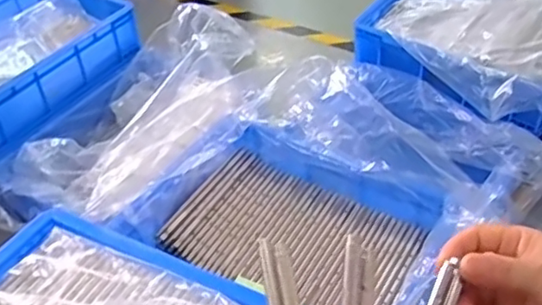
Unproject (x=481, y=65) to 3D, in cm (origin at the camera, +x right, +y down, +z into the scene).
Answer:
(36.6, -15.2, 102.9)

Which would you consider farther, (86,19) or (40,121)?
(86,19)

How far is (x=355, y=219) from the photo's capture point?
3.015ft

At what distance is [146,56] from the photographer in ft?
4.204

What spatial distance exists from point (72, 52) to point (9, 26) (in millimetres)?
253

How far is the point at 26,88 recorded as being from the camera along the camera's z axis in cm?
113.1

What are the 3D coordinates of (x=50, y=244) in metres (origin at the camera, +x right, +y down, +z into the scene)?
(-0.235, 0.099, 0.705)

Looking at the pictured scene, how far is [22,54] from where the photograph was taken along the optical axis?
127.1 cm

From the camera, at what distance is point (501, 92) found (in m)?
0.986

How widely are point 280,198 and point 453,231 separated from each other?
0.285 metres

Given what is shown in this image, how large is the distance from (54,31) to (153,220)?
606mm

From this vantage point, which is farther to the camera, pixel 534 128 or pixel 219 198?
pixel 534 128

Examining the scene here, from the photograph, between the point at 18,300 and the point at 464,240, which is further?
the point at 18,300

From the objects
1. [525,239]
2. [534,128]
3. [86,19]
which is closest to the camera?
[525,239]

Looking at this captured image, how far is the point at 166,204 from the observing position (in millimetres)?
914

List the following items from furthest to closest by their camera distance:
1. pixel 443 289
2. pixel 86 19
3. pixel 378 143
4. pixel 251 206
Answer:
pixel 86 19 > pixel 251 206 > pixel 378 143 > pixel 443 289

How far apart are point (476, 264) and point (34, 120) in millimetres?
977

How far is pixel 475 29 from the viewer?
110.0 centimetres

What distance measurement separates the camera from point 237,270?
0.878 m

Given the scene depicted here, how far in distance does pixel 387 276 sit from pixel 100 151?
1.720ft

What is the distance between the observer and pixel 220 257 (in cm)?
89.3

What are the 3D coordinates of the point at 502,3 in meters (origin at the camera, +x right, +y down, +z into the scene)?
(0.437, -0.280, 1.107)

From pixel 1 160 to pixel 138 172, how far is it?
0.218 metres
